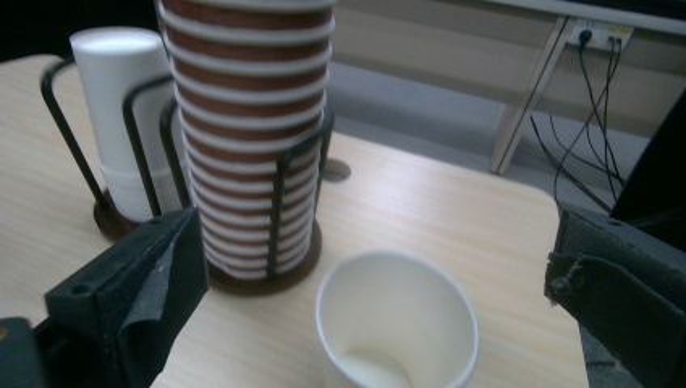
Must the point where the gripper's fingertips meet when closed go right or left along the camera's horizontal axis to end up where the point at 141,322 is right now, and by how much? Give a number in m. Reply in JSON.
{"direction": "left", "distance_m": 0.044}

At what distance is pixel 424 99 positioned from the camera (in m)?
2.14

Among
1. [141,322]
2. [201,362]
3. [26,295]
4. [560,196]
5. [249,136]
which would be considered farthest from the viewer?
[560,196]

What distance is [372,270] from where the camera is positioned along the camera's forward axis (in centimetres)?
18.8

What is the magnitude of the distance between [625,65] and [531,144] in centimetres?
63.0

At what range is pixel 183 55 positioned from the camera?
0.17 meters

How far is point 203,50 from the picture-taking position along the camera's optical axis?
16.1 cm

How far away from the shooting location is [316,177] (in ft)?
0.78

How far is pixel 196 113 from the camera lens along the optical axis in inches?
7.20

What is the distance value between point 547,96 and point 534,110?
0.07 meters

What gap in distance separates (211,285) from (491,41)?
4.595 feet

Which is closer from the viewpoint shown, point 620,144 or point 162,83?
point 162,83

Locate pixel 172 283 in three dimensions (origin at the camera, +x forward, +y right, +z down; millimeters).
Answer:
(72, -35, 18)

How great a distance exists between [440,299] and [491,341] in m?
0.10

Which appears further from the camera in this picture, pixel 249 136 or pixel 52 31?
pixel 52 31

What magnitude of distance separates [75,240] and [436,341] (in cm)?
29.4

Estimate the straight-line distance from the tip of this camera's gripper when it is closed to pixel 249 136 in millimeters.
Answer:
100

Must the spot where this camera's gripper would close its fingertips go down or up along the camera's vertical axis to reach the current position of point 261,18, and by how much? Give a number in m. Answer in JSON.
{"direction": "up", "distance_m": 0.084}

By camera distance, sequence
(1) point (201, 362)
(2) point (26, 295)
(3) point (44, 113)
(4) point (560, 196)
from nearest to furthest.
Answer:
(1) point (201, 362), (2) point (26, 295), (3) point (44, 113), (4) point (560, 196)

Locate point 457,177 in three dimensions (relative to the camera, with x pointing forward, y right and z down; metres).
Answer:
(0.414, 0.135, -0.020)

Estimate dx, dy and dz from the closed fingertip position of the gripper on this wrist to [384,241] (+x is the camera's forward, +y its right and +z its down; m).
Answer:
(0.208, 0.029, 0.037)

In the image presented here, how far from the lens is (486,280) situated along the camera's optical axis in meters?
0.29

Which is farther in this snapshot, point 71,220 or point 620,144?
point 620,144

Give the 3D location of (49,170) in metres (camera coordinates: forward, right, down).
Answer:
(0.356, -0.299, -0.024)

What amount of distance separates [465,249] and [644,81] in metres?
1.36

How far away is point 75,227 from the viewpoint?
300 millimetres

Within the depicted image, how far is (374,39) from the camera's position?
147.4 centimetres
